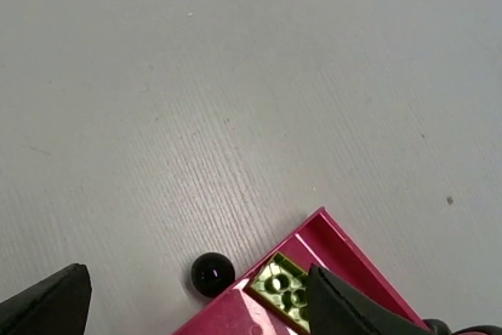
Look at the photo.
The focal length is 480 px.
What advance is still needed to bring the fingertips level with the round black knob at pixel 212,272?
Around 9.2 cm
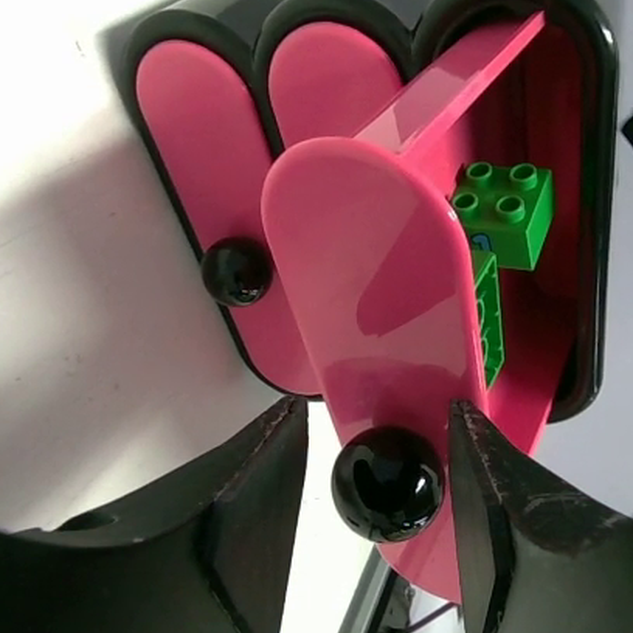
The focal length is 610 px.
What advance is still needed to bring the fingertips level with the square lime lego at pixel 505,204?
Around 7.8 cm
